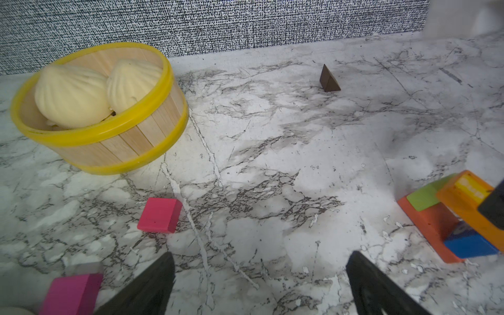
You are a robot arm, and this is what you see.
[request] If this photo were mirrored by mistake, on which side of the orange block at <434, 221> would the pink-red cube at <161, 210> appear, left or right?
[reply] right
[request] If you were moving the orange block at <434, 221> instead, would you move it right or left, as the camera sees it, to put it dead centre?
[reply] left
